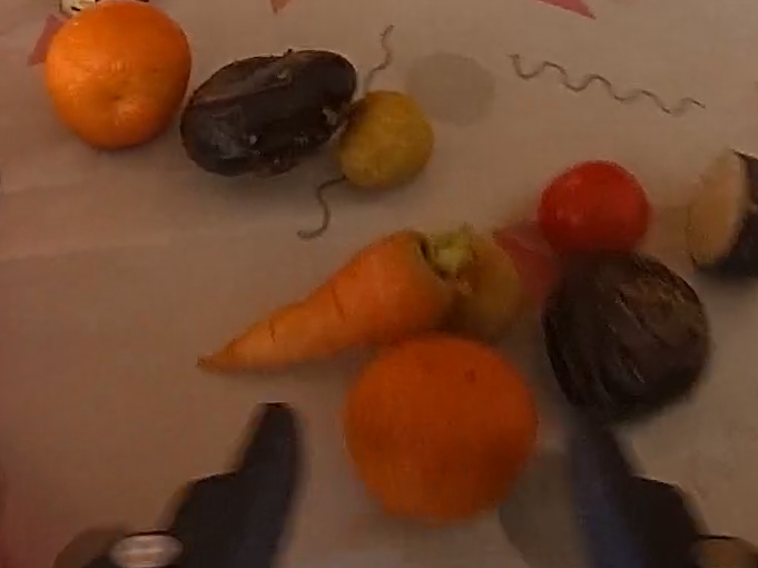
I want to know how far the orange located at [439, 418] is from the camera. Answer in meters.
0.127 meters

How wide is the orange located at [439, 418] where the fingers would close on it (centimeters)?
3.8 centimeters

